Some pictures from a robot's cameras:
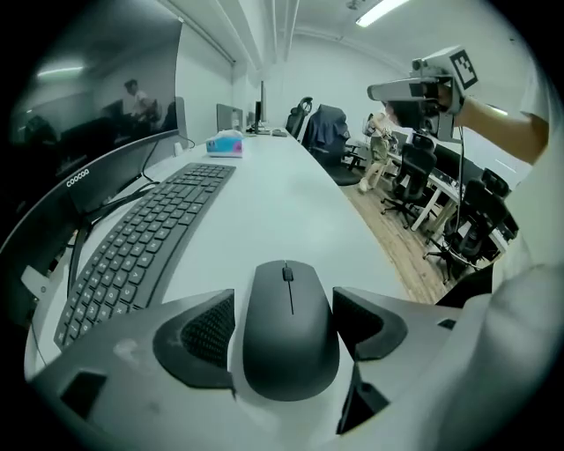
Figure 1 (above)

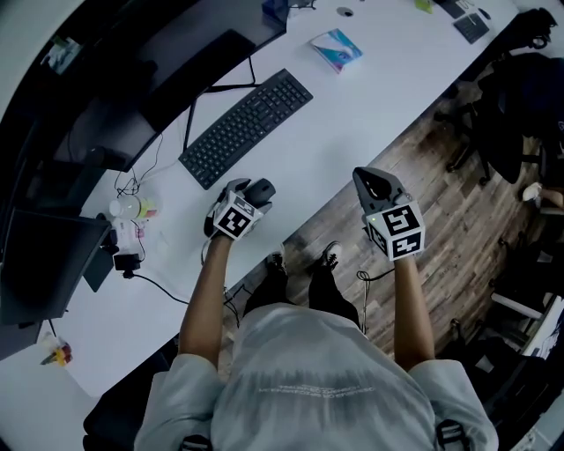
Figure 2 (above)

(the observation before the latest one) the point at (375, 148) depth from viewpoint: 180 cm
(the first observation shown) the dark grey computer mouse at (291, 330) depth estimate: 7 cm
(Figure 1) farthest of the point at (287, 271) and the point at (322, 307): the point at (287, 271)
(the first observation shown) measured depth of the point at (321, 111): 120 cm
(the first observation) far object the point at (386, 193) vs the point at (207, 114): the point at (386, 193)
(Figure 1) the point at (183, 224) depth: 15 cm
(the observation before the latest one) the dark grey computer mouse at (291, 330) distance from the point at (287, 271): 5 cm
